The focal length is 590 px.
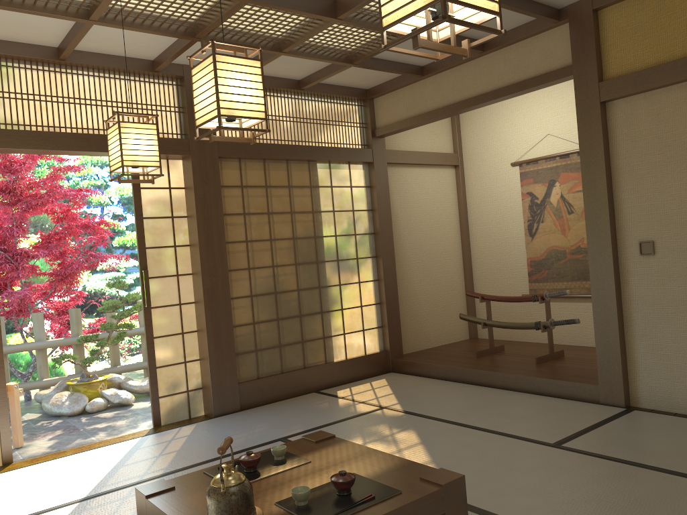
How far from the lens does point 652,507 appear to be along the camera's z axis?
8.98ft

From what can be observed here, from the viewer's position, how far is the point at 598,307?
4.42m

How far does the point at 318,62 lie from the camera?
527 cm

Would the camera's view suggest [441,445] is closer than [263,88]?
No

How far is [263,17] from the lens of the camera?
4192mm

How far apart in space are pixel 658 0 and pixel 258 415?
427 centimetres

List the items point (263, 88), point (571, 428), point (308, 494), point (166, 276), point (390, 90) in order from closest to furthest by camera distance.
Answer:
1. point (308, 494)
2. point (263, 88)
3. point (571, 428)
4. point (166, 276)
5. point (390, 90)

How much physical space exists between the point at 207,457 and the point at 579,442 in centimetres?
240

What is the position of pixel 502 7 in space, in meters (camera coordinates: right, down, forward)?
(1.11, -1.74, 4.14)

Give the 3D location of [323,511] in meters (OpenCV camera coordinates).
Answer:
(-0.08, 0.93, 2.18)

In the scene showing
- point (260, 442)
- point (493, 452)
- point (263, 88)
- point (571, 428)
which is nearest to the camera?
point (263, 88)

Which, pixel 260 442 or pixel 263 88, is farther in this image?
pixel 260 442

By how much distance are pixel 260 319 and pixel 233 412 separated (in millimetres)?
851

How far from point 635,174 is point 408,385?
2673 millimetres

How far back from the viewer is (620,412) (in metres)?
4.21

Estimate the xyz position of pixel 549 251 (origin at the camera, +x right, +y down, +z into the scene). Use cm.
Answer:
(218, -7, 631)

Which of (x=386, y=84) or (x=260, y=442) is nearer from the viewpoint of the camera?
(x=260, y=442)

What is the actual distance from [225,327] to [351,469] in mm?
2758

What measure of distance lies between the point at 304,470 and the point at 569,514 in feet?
4.05

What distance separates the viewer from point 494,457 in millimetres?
3534

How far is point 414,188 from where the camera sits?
6.73 metres

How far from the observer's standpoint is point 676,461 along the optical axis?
10.7 ft

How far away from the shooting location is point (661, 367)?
4.17m
